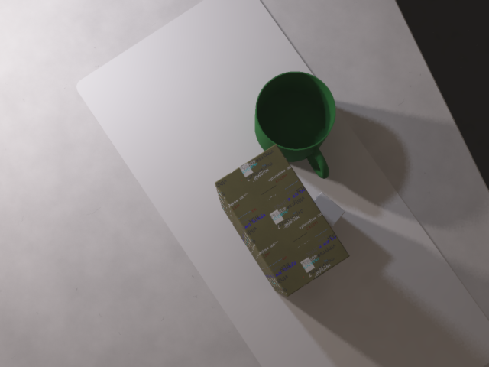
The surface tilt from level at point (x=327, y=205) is 0°.
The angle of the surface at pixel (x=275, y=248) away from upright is 90°.
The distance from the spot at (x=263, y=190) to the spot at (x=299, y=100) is 29.2cm.
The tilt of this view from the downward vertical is 7°.
